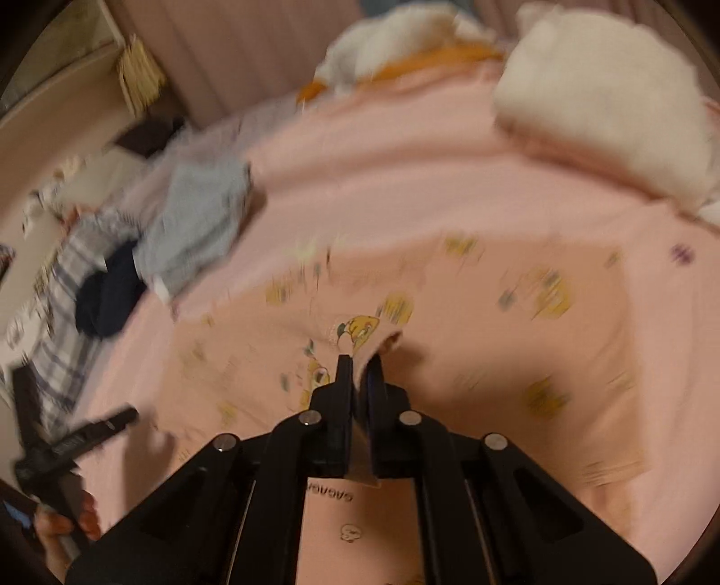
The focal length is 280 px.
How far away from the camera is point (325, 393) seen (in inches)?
3.44

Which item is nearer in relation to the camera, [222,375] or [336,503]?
[336,503]

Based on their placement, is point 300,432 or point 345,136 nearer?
point 300,432

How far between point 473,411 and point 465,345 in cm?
4.1

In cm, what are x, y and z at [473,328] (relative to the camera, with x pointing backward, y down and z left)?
(-16.0, 2.0, -6.9)

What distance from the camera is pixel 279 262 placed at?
29.8 centimetres

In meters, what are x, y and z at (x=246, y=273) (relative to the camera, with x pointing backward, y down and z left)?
(-0.316, -0.026, 0.140)

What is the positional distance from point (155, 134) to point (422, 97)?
1.21 meters

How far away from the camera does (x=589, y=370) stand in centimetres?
11.0

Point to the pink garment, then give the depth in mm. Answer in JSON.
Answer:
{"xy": [450, 324], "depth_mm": 168}

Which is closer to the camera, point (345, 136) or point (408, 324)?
point (408, 324)

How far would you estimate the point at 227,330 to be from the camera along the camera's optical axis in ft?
0.86

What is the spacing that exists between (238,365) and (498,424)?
0.688 ft

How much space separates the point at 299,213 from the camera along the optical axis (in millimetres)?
356

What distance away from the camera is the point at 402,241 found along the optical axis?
233mm

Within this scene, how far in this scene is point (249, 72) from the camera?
827 millimetres

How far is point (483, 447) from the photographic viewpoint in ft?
0.20

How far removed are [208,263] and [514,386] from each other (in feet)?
1.36
